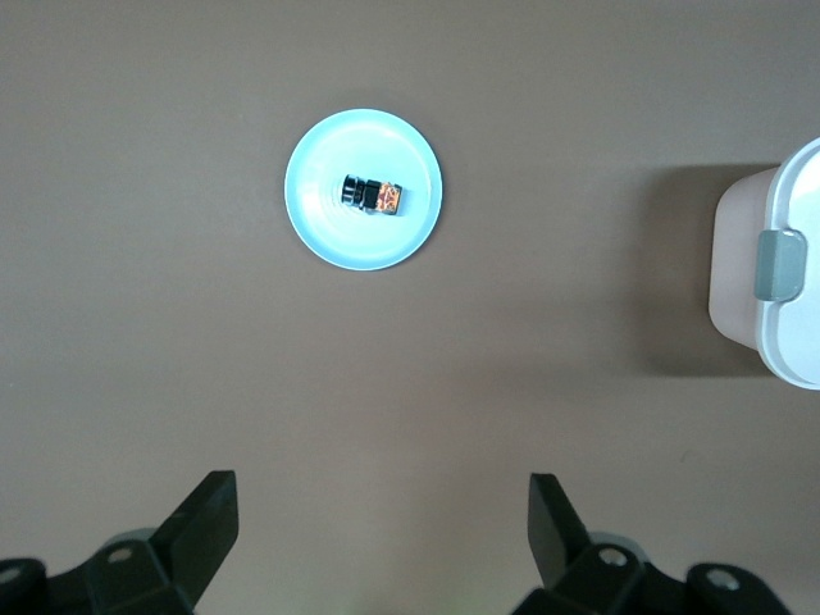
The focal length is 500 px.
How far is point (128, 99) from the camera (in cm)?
58.9
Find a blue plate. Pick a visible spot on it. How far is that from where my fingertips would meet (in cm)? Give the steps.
Where the fingertips would meet: pixel (382, 500), depth ≈ 16.4 cm
Blue plate: pixel (368, 144), depth ≈ 58.3 cm
Forward = object depth - fingertip depth = 58.3 - 16.4 = 41.9 cm
Right of the fingertips ≈ -4.4 cm
Down from the fingertips ≈ -26.1 cm
Total distance = √(forward² + right² + down²) = √(41.9² + (-4.4)² + (-26.1)²) = 49.6 cm
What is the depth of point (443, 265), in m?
0.609
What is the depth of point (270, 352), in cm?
62.9
